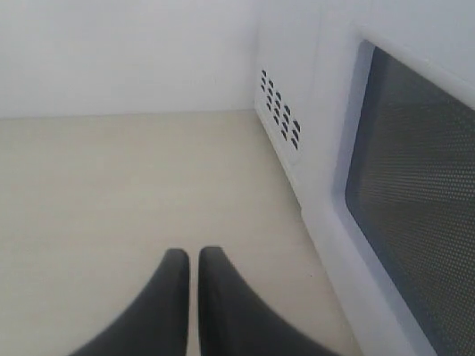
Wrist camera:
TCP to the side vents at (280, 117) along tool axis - 370 mm.
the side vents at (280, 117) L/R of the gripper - Right.
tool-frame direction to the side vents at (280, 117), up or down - Down.
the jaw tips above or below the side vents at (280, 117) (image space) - Below.
